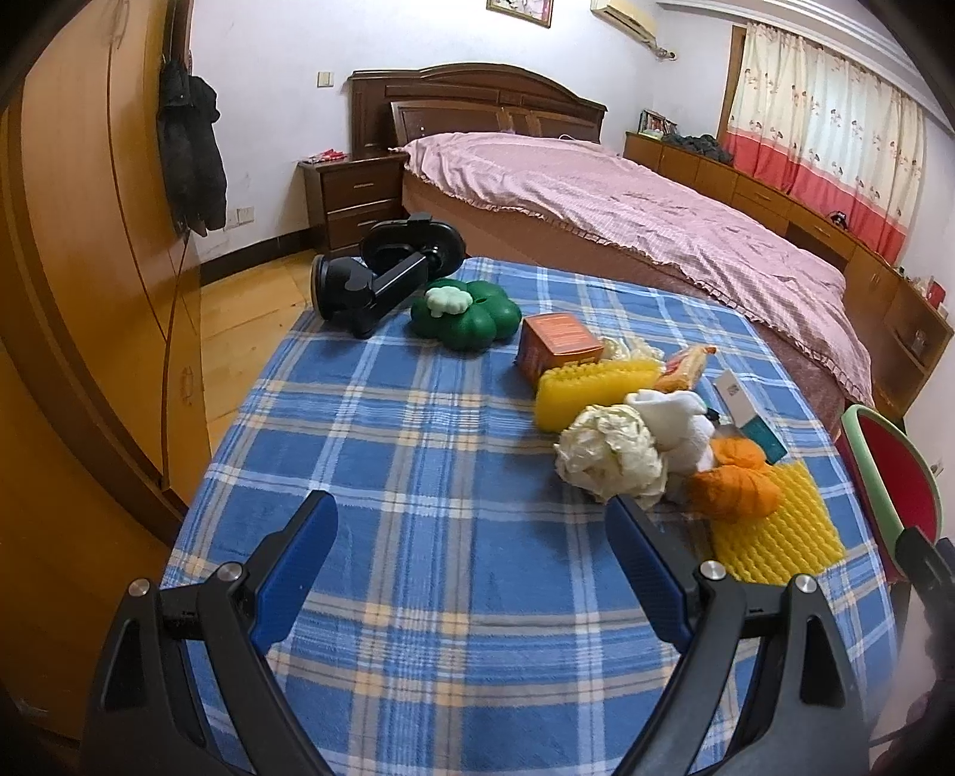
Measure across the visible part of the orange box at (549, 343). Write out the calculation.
Physical size: about 6.0 cm
Endpoints: (515, 359), (586, 327)
Size in the image = sqrt((586 - 515)^2 + (359 - 327)^2) = 78 px
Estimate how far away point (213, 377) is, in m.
1.03
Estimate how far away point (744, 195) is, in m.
2.03
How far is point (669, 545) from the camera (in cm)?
7.9
